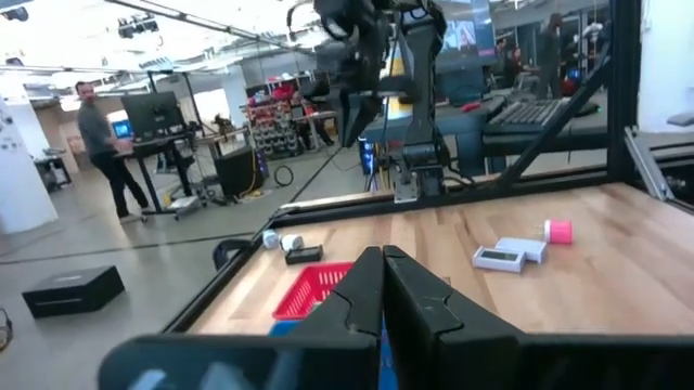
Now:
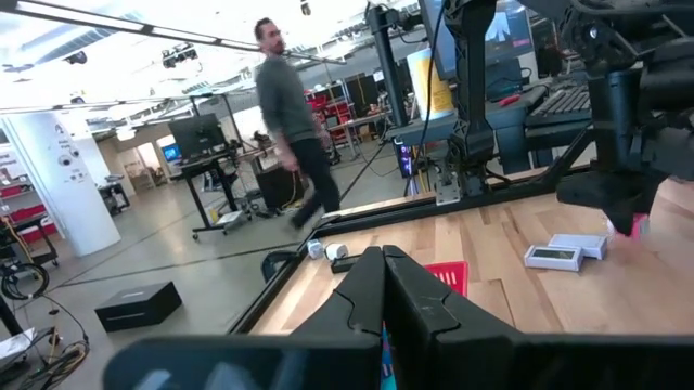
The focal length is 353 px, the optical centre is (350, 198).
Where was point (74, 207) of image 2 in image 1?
[3, 179]
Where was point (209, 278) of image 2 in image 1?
[156, 264]
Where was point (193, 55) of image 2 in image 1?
[154, 28]
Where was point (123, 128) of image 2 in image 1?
[67, 97]
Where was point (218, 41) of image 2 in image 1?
[182, 16]
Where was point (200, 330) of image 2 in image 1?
[142, 319]
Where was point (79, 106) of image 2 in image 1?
[16, 69]
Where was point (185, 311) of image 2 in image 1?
[128, 298]
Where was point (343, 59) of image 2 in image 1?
[313, 49]
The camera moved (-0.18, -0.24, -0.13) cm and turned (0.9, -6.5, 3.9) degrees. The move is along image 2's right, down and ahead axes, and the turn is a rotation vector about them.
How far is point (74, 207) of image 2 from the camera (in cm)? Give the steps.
In image 1: (3, 179)
Lens distortion: small
With the camera's turn undone = (3, 179) rotated by (-0.9, 6.5, -3.9) degrees = (74, 206)
Disparity in y = 206 − 207 = -1 px, too small to triangulate
Estimated depth ≈ 434.7 cm
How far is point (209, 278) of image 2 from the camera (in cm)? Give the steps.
In image 1: (156, 264)
Lens distortion: small
With the camera's turn undone = (156, 264) rotated by (-0.9, 6.5, -3.9) degrees = (209, 277)
Disparity in y = 277 − 278 = -1 px, too small to triangulate
Estimated depth ≈ 305.3 cm
